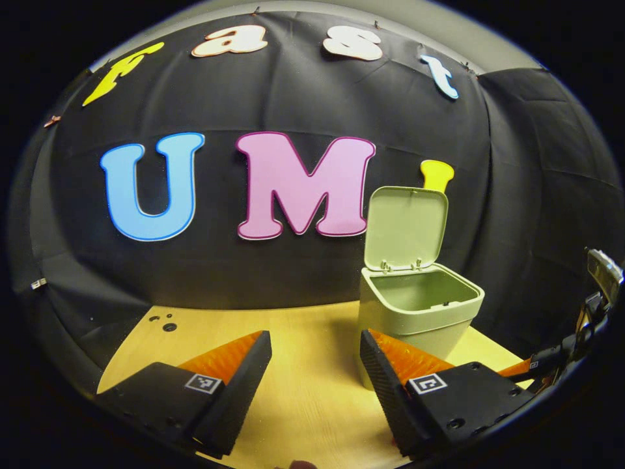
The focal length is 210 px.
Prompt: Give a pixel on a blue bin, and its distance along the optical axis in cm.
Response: This image doesn't seem to have a blue bin in it.

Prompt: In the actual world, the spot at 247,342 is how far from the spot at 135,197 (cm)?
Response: 54.3 centimetres or so.

